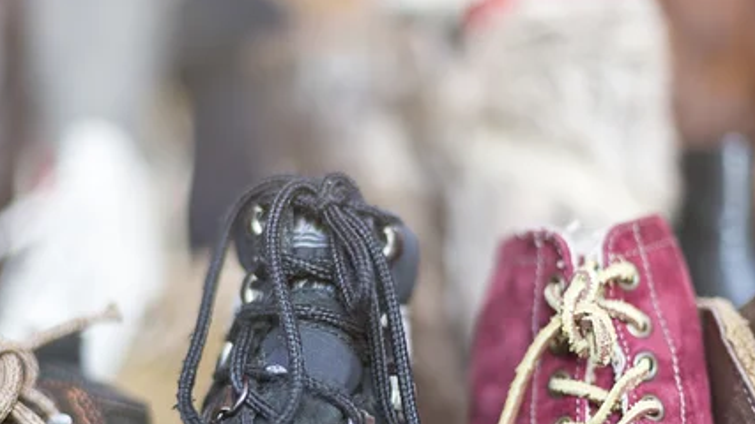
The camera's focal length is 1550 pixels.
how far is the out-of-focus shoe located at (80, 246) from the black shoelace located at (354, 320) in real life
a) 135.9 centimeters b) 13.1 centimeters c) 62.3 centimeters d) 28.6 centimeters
d)
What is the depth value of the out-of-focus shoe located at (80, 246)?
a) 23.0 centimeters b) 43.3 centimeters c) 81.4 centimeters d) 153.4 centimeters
c)
